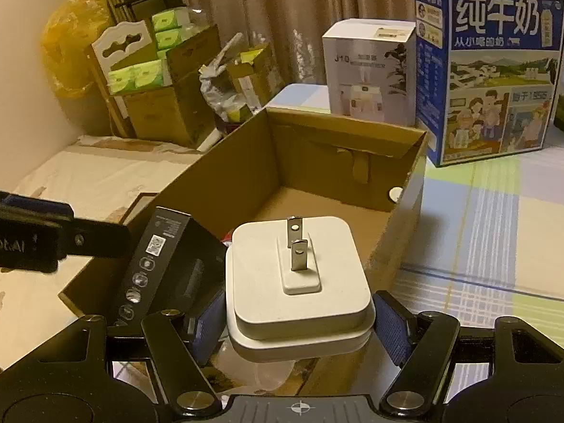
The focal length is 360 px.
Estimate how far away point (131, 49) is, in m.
1.322
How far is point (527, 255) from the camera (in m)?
0.374
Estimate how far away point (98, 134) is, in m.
1.536
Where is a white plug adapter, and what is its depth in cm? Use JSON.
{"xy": [299, 298], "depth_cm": 12.3}
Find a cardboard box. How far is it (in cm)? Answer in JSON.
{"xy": [286, 164], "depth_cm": 49.7}
